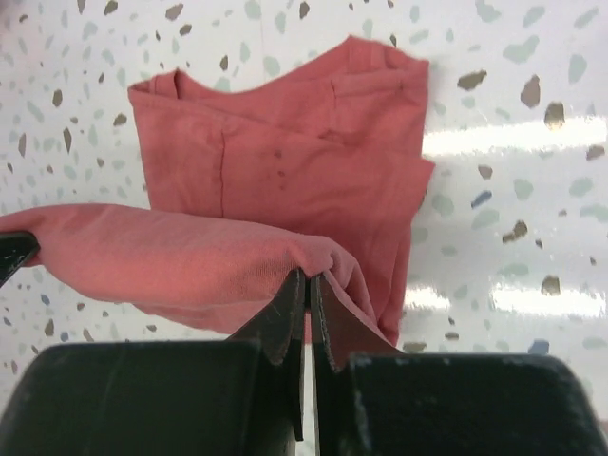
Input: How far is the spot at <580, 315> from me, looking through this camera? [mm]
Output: 260 mm
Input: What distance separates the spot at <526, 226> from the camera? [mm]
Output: 264 mm
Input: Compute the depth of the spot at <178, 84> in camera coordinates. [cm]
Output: 34.4 cm
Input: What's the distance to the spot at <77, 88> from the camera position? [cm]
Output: 38.9 cm
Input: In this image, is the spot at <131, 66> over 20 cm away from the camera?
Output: Yes
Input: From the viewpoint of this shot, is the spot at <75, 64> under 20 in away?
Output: Yes
